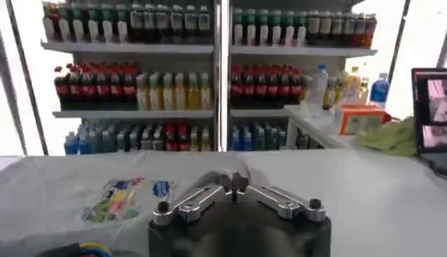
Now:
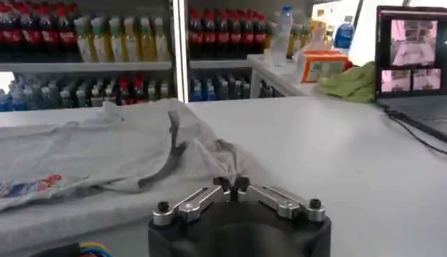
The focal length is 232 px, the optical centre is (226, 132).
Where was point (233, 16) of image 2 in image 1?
[270, 71]
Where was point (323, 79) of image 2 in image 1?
[361, 131]
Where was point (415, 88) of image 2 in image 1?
out of view
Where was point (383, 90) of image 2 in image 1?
[425, 145]
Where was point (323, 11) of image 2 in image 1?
[357, 68]
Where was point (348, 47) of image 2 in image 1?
[384, 101]
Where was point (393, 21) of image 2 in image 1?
[430, 81]
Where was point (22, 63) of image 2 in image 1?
[90, 111]
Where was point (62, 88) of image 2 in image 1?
[118, 131]
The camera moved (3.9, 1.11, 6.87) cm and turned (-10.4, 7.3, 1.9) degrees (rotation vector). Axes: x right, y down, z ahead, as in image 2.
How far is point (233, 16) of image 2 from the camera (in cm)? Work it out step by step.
Match in image 1: (270, 71)
Lens distortion: small
Corrected for the turn = (270, 71) rotated by (10.4, -7.3, -1.9) degrees = (239, 23)
Parallax in y = 23 - 16 = 7 px, too small to triangulate
Estimated depth ≈ 126.4 cm
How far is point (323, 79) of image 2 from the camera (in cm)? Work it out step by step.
Match in image 1: (361, 131)
Lens distortion: small
Corrected for the turn = (361, 131) rotated by (10.4, -7.3, -1.9) degrees = (325, 86)
Parallax in y = 86 - 79 = 7 px, too small to triangulate
Estimated depth ≈ 67.8 cm
